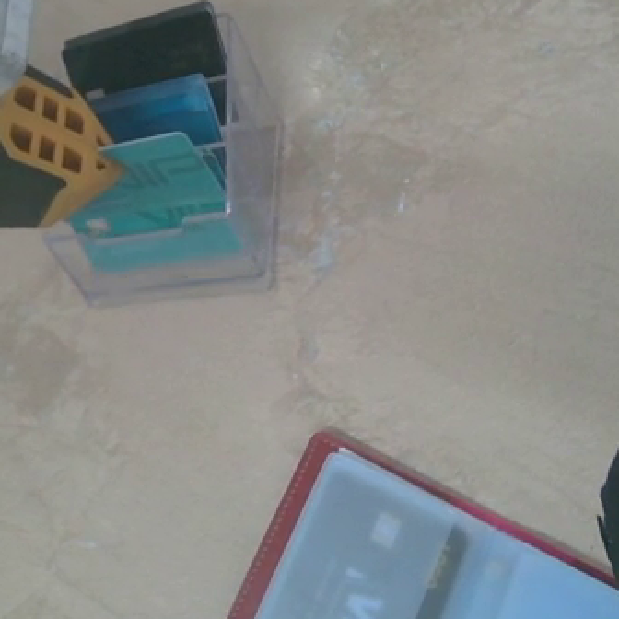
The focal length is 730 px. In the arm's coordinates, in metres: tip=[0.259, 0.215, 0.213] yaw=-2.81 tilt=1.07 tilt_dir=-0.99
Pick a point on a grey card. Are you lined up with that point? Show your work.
Grey card: pixel (417, 564)
Going straight down, the gripper lands at: (484, 585)
Offset right in the image: about -0.022 m
Offset up in the image: about 0.007 m
Image right, in the arm's axes = (cos(yaw), sin(yaw)) = (cos(-2.81), sin(-2.81)) = (-0.946, -0.326)
Image up, in the arm's axes = (-sin(yaw), cos(yaw)) = (0.326, -0.946)
Move = offset right * image right + offset up * image up = -0.022 * (-0.946, -0.326) + 0.007 * (0.326, -0.946) = (0.023, 0.001) m
Target = tip + move = (0.259, 0.215) + (0.023, 0.001) = (0.282, 0.216) m
Length of the move = sqrt(0.023^2 + 0.001^2) = 0.023 m
Lined up (within 0.02 m)? 0.023 >= 0.02, so no
